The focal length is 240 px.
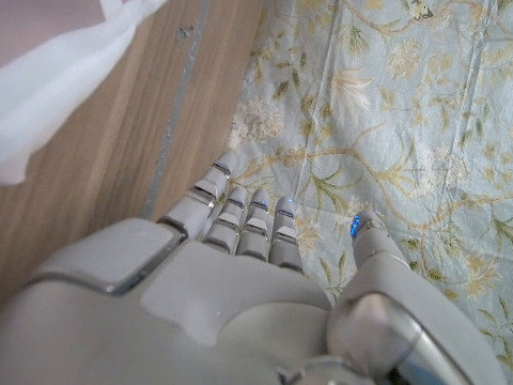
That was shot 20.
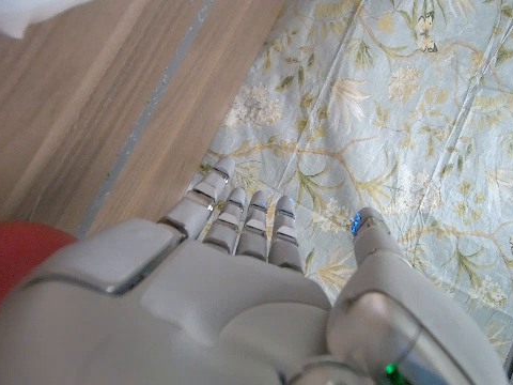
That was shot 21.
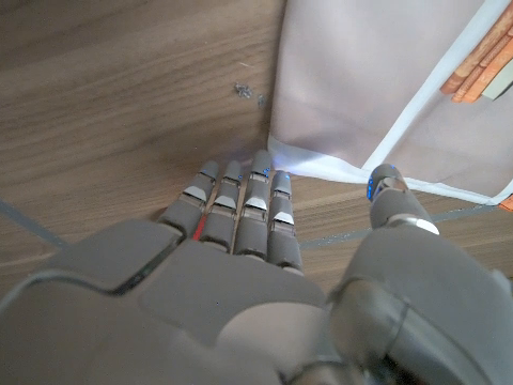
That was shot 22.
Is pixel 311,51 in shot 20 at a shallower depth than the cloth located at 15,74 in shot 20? No
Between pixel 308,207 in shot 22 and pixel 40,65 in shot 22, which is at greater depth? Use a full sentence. Looking at pixel 308,207 in shot 22 and pixel 40,65 in shot 22, the one further back is pixel 308,207 in shot 22.
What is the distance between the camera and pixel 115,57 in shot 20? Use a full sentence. Measured from the camera, pixel 115,57 in shot 20 is 12.2 cm away.
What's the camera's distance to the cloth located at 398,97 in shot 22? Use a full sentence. The cloth located at 398,97 in shot 22 is at a depth of 15.1 cm.
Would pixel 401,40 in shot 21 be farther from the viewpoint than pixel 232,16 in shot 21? Yes
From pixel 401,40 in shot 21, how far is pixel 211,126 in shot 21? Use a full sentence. A straight line from pixel 401,40 in shot 21 to pixel 211,126 in shot 21 would be 47.1 cm long.
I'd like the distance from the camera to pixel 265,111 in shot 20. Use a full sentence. The z-distance from the camera to pixel 265,111 in shot 20 is 51.0 cm.
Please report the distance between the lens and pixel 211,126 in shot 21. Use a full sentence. From where the picture was taken, pixel 211,126 in shot 21 is about 47.9 cm away.
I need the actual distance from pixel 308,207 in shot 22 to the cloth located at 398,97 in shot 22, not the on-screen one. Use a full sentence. A string stretched from pixel 308,207 in shot 22 to the cloth located at 398,97 in shot 22 would measure 14.1 cm.
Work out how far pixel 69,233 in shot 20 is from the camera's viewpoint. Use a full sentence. Pixel 69,233 in shot 20 appears at a camera distance of 15.2 cm.
